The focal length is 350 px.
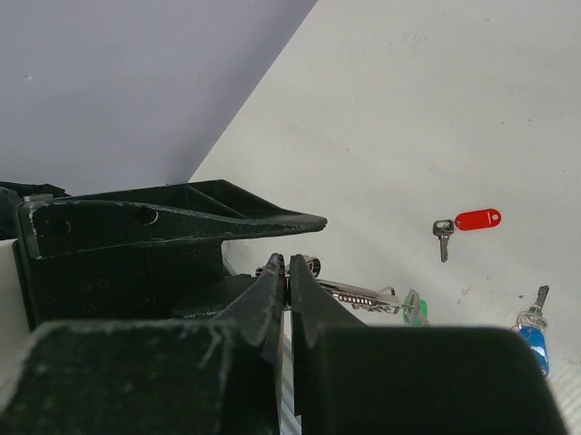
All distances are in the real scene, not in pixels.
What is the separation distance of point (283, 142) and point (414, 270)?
32.5cm

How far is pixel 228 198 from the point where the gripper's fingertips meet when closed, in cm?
6.8

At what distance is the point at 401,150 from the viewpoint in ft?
1.627

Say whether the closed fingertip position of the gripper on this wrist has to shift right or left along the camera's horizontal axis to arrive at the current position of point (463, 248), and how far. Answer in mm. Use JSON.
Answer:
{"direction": "right", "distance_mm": 203}

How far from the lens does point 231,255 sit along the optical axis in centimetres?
62.0

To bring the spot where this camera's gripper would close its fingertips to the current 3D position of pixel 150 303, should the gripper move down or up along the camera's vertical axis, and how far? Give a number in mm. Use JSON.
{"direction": "down", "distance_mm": 25}

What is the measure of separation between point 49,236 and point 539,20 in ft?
1.886

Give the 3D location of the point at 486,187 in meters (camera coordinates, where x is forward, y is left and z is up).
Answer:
(0.419, -0.232, 0.039)

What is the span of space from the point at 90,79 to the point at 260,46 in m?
0.339

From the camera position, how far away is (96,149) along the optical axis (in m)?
0.664

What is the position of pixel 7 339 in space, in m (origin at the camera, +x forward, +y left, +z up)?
(0.140, 0.114, -0.048)

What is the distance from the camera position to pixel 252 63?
75.6cm

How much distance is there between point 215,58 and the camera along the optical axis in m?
0.704

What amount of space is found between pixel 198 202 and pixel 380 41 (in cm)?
52.3

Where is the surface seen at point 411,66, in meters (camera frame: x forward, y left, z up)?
(0.531, -0.181, 0.232)

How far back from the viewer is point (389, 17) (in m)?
0.583

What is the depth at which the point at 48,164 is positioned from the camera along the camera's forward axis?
628 millimetres

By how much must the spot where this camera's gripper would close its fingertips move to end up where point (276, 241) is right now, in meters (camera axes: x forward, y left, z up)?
(0.421, 0.023, -0.017)

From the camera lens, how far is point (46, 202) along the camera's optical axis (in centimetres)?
13.5

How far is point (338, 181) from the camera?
540 mm

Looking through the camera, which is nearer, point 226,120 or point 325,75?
point 325,75

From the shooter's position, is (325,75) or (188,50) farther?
(188,50)

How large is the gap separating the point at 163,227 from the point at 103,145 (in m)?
0.615

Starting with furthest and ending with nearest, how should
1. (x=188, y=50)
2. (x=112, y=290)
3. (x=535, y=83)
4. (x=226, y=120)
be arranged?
1. (x=226, y=120)
2. (x=188, y=50)
3. (x=535, y=83)
4. (x=112, y=290)

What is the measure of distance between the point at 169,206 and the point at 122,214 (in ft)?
0.124

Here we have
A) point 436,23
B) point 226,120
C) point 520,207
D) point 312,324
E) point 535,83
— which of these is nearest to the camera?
point 312,324

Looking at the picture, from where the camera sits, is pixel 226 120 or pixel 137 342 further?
pixel 226 120
